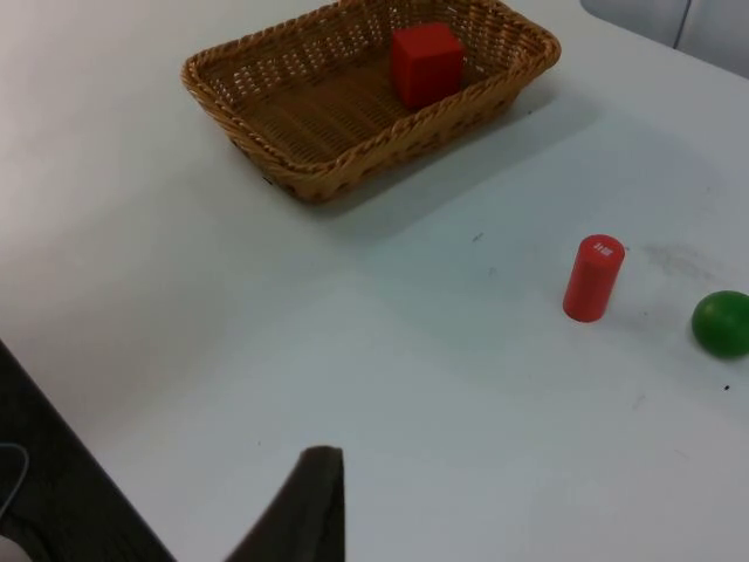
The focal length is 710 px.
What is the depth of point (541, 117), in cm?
66.0
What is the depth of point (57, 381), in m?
0.47
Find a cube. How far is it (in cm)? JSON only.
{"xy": [425, 62], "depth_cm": 60.4}
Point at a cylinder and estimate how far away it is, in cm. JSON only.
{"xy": [592, 280], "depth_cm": 47.0}
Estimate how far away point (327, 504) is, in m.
0.09
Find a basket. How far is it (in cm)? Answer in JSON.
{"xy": [386, 146], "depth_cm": 54.3}
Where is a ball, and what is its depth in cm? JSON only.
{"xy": [720, 323], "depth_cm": 46.2}
